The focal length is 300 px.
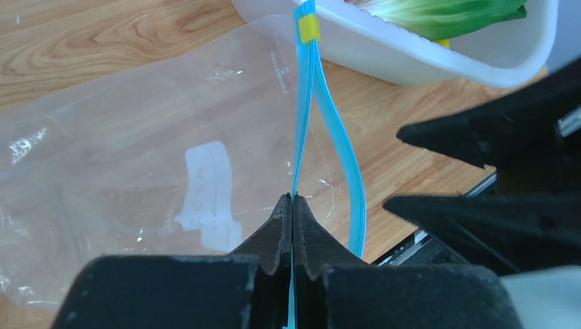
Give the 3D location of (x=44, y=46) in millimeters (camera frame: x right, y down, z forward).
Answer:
(-231, -111, 270)

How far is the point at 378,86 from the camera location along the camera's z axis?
39.8 centimetres

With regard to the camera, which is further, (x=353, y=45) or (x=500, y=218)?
(x=353, y=45)

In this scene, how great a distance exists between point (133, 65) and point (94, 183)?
123mm

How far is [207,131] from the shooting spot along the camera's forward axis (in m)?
0.323

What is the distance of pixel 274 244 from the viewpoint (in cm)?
8.7

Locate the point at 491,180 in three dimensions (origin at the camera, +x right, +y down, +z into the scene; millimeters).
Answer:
(320, 22, 480)

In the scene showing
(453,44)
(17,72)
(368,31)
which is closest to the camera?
(368,31)

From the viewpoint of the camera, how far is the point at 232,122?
332mm

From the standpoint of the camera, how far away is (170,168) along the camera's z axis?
31.1 cm

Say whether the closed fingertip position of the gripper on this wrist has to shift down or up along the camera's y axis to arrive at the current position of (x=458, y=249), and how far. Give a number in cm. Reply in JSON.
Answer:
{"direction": "down", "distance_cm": 3.4}

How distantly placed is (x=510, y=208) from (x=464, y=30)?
9.69 inches

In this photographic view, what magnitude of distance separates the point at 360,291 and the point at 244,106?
1.056 feet

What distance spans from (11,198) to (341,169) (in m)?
0.338

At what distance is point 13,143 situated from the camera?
0.867 ft

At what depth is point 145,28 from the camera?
29.8cm

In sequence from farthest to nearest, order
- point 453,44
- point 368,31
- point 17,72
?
point 453,44, point 17,72, point 368,31

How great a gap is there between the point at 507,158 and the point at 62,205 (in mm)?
379

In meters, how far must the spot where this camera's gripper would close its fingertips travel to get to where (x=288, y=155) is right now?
0.210

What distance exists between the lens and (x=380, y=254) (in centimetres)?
40.8

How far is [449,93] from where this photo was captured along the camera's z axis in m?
0.442

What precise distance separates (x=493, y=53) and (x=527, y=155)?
191 millimetres

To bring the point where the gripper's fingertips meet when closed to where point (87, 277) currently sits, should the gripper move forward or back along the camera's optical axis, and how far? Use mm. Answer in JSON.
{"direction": "back", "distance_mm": 117}

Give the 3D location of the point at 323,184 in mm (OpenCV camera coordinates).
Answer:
(34, 22, 374)

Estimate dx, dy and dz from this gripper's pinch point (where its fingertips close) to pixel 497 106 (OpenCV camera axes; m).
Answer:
(0.124, -0.054, 0.028)

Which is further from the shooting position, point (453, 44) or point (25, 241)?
point (453, 44)

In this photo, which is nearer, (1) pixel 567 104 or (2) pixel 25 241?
(1) pixel 567 104
